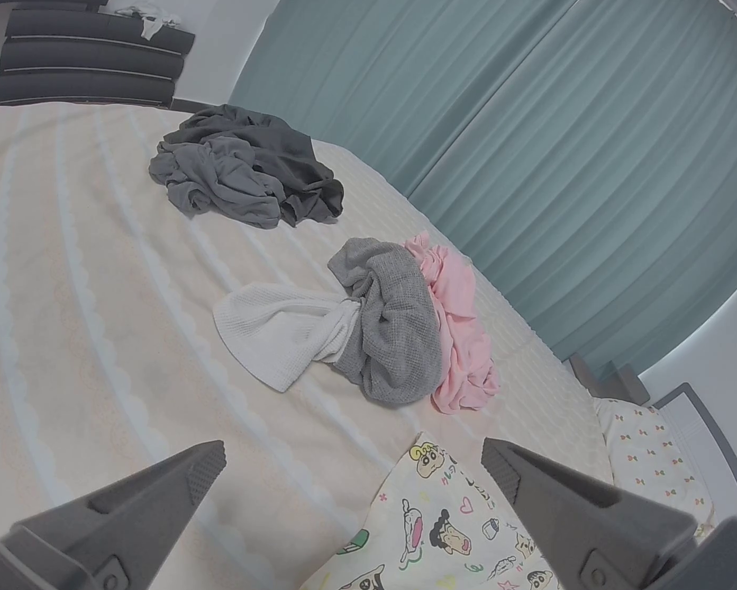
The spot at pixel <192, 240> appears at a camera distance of 0.297 m.
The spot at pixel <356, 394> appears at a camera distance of 0.295 m.
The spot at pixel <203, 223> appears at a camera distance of 0.329 m.
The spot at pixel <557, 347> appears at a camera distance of 1.400 m.
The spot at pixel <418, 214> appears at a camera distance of 1.138 m.
